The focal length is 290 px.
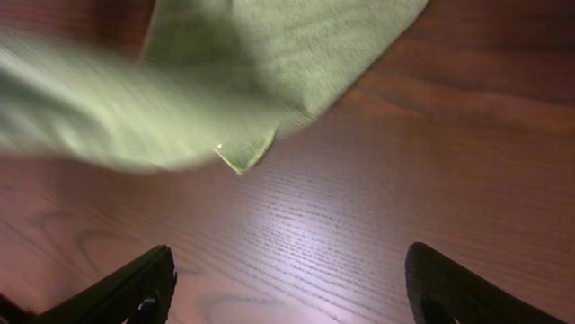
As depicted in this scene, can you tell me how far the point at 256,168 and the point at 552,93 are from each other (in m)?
0.207

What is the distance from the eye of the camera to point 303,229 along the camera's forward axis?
0.804 ft

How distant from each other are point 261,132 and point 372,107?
0.305 ft

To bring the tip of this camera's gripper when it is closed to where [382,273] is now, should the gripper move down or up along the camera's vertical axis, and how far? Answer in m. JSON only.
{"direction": "down", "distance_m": 0.051}

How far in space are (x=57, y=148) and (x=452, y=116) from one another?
0.452m

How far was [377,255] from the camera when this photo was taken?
22.1cm

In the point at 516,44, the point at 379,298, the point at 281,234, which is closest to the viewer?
the point at 516,44

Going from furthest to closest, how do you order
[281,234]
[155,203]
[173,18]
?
[155,203] > [173,18] > [281,234]

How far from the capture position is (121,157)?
0.329 metres

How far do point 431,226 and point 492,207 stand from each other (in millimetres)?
39

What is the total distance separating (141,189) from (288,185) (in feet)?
0.590

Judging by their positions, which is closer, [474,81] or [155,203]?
[474,81]

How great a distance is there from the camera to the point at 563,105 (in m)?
0.167

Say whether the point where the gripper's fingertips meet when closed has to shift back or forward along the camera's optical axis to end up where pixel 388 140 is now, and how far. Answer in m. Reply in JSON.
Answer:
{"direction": "forward", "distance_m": 0.115}

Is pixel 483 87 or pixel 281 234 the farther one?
pixel 281 234

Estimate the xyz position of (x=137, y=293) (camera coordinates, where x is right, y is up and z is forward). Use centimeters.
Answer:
(-3.7, -3.3, 7.3)

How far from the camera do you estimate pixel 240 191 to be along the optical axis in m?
0.267

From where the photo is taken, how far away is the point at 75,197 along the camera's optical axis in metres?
0.377

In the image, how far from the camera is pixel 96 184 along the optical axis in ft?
1.164

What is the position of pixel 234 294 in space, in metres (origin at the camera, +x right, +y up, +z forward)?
(-0.049, -0.130, 0.283)

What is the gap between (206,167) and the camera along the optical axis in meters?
0.281

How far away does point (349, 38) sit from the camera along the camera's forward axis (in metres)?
0.213

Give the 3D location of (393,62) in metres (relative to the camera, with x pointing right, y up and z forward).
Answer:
(0.076, 0.069, 0.203)

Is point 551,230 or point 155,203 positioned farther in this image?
point 155,203

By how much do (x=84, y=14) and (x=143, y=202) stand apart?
0.226m

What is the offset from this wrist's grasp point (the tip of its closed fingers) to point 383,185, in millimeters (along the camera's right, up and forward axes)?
(72, 16, 119)

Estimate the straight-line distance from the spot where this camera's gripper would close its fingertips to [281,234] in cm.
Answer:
16.2
